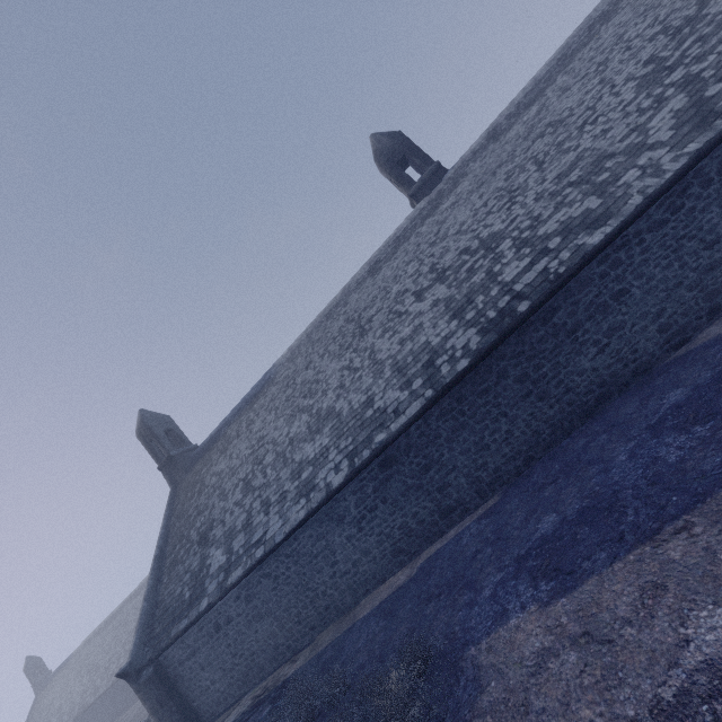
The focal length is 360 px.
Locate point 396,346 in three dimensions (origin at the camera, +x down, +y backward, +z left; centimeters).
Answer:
(-46, -1166, -115)

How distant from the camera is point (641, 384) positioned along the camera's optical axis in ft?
26.5

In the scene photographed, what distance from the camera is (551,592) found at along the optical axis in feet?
16.5

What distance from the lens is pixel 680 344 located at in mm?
8023

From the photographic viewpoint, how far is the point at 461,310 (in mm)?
10336

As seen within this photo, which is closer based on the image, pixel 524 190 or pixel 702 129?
pixel 702 129

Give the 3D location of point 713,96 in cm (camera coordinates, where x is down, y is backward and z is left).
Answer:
(-590, -805, -787)

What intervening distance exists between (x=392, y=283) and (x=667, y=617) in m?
12.1

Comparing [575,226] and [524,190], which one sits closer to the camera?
[575,226]

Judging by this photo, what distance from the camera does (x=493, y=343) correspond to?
8.95m

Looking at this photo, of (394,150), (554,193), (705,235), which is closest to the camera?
(705,235)

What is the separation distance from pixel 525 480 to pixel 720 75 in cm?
1028

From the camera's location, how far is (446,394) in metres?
9.49

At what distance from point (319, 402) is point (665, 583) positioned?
1055cm

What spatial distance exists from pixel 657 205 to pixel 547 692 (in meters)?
9.36

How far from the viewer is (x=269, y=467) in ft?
44.2

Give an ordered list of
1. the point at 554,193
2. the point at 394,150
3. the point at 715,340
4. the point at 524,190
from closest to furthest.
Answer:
1. the point at 715,340
2. the point at 554,193
3. the point at 524,190
4. the point at 394,150

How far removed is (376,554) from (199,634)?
7277 mm

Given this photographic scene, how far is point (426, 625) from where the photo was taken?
6.20m

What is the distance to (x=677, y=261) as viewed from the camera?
797 cm

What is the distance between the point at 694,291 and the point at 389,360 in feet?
24.6

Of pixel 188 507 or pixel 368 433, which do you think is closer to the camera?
pixel 368 433

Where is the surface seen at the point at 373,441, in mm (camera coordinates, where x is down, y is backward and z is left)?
(2275, -10180, -366)
